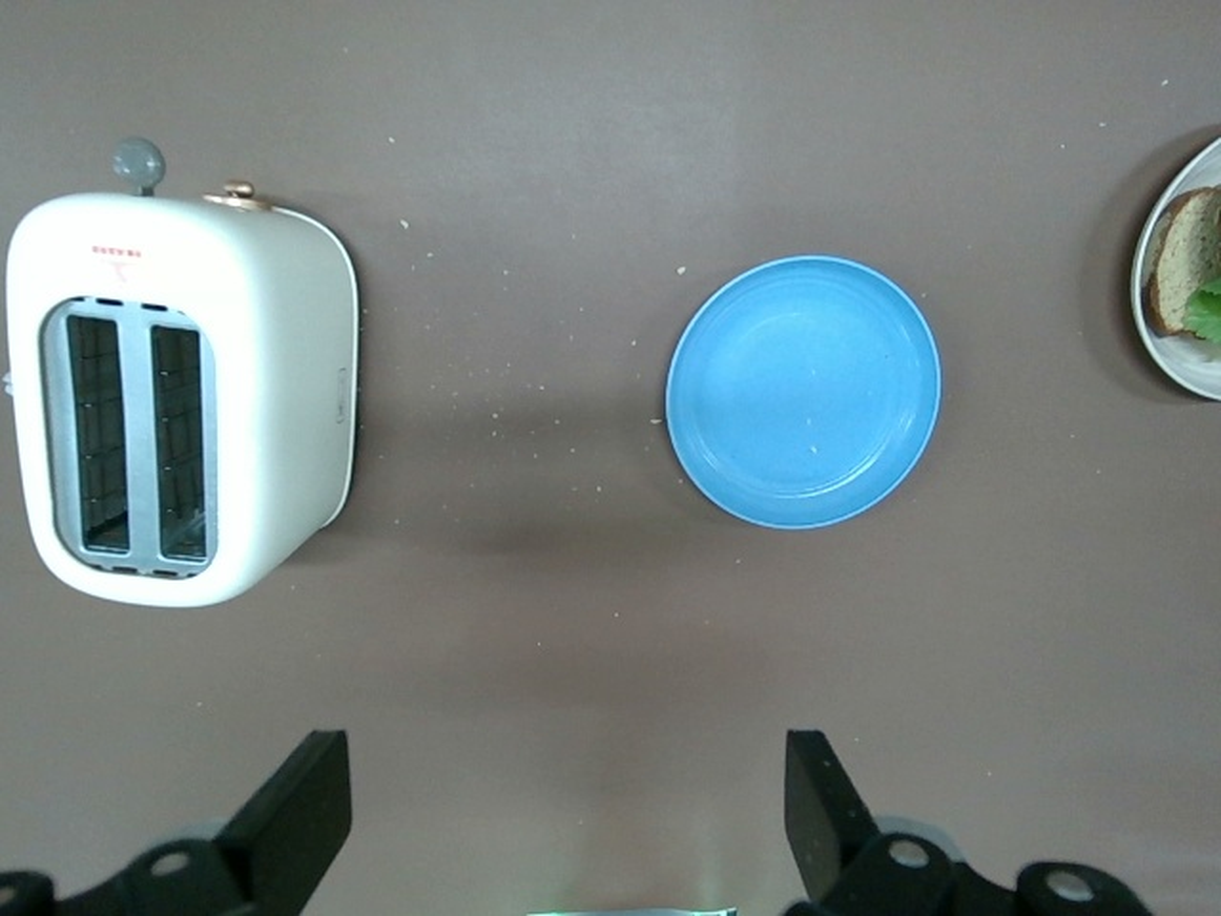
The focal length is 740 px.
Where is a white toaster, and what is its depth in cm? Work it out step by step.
Location: (184, 329)
Endpoints: (183, 201), (183, 605)
Apparent span = 605 - 201 = 404 px
Actual span ≈ 21.5 cm
Distance = focal length × actual span / apparent span = 740 × 21.5 / 404 = 39.4 cm
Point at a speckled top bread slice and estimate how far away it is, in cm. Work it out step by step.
Location: (1189, 224)
Endpoints: (1177, 332), (1192, 192)
Apparent span = √((1192 - 1177)² + (332 - 192)²) = 141 px
Actual span ≈ 9.5 cm
Distance = focal length × actual span / apparent span = 740 × 9.5 / 141 = 49.9 cm
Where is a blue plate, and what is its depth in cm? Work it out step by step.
Location: (804, 392)
Endpoints: (668, 392), (939, 392)
Apparent span = 939 - 668 = 271 px
Actual span ≈ 19.7 cm
Distance = focal length × actual span / apparent span = 740 × 19.7 / 271 = 53.8 cm
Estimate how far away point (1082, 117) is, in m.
0.506
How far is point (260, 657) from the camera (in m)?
0.601
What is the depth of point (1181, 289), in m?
0.517
